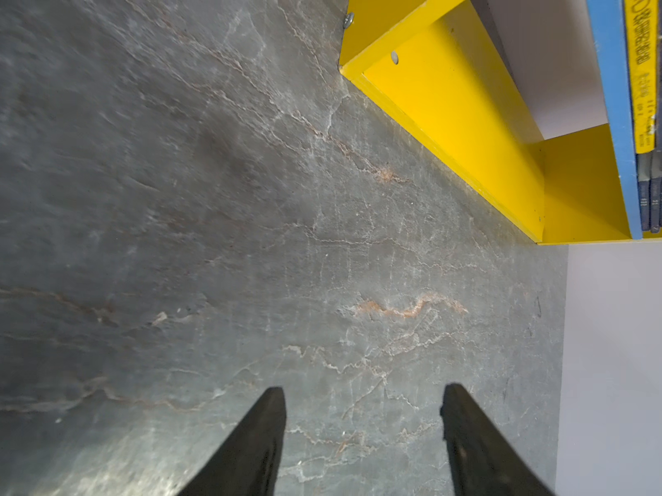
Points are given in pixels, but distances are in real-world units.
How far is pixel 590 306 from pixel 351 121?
0.778 metres

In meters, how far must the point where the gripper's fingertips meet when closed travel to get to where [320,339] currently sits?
0.088

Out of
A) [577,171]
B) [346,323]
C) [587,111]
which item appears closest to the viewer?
[346,323]

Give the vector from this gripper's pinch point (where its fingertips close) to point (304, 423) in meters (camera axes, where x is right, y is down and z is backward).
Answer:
(-0.024, 0.049, -0.078)

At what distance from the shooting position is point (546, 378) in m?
0.501

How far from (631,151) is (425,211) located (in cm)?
17.6

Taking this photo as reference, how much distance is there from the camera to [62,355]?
0.367ft

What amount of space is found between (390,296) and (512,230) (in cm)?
31.0

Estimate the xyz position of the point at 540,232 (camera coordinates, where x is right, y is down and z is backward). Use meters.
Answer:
(0.379, -0.025, -0.464)

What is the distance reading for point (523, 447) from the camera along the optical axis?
0.407 meters

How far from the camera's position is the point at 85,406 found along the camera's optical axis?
115mm

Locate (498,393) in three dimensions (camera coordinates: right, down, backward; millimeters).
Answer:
(226, 182, -355)

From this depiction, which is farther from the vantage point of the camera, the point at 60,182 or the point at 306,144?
the point at 306,144

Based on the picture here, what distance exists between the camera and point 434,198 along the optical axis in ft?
0.892

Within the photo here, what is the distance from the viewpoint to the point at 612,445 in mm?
536

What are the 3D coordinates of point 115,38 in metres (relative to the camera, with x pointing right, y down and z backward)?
(-0.088, -0.081, -0.124)

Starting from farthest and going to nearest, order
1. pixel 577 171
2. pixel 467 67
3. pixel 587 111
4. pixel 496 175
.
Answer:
pixel 587 111, pixel 577 171, pixel 496 175, pixel 467 67

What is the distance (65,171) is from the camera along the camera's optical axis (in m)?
0.114

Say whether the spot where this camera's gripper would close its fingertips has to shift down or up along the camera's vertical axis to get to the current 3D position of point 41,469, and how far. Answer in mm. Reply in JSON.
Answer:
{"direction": "down", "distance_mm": 21}

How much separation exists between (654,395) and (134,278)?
89.5 centimetres

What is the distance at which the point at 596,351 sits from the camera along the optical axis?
59.2 cm

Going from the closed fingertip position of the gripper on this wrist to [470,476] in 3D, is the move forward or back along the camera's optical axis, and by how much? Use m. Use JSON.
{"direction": "back", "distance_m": 0.020}

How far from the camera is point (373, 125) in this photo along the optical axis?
21.9 cm

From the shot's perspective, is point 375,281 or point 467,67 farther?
point 467,67

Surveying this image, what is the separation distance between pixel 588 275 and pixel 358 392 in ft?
2.514

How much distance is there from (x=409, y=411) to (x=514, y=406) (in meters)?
0.270

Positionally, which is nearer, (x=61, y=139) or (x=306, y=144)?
(x=61, y=139)
